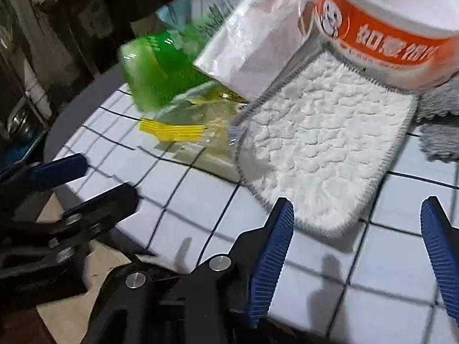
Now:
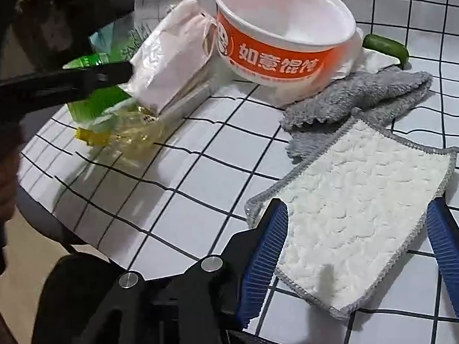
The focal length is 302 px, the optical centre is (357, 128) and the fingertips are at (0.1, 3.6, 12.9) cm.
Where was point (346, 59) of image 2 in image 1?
out of view
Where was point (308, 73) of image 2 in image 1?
[425, 60]
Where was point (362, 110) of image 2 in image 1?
out of view
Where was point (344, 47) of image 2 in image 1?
out of view
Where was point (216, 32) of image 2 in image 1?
[320, 11]
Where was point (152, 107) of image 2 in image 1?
[245, 93]
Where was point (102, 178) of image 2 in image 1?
[180, 179]
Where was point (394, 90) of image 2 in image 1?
out of view
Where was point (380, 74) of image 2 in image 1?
out of view
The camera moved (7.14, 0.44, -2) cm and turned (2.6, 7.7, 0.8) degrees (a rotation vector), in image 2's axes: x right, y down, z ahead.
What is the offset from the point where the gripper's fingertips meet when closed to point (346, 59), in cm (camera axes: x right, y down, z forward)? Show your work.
Same point in image 1: out of view, so can't triangulate
Depth ≈ 27.3 cm
Right of the camera ≈ -1.0 cm
Down from the camera ≈ -6.4 cm
Offset = (right, down, depth) - fingertips = (-1.0, -6.4, 27.3) - (0.1, 3.6, 12.9) = (-1.1, -10.0, 14.4) cm
Between the fingers? no
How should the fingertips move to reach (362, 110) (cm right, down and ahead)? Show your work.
Same point in image 1: out of view, so can't triangulate
Depth ≈ 26.4 cm
Right of the camera = (x - centre x) * depth / focal length = (362 - 357) * 26.4 / 302 = 0.4 cm
Down from the camera = (y - centre y) * depth / focal length = (110 - 128) * 26.4 / 302 = -1.6 cm
Offset = (right, down, depth) - fingertips = (0.4, -1.6, 26.4) - (0.1, 3.6, 12.9) = (0.3, -5.2, 13.5) cm
Between the fingers? no
